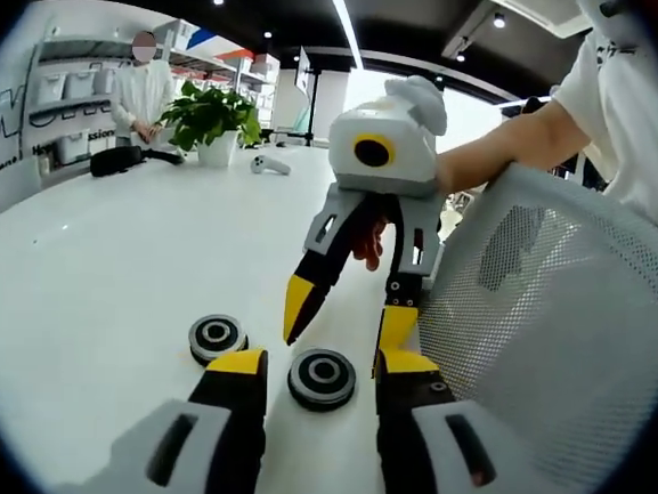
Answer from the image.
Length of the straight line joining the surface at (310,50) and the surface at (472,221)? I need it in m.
5.59 m

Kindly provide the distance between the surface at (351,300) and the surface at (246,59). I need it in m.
4.13 m

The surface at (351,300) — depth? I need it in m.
0.23 m

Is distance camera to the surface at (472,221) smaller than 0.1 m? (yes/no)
no

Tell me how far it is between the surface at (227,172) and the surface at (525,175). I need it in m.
0.72 m

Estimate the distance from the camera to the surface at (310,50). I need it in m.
3.91 m

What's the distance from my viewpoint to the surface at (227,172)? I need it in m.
0.66 m

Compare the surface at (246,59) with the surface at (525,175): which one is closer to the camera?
the surface at (525,175)

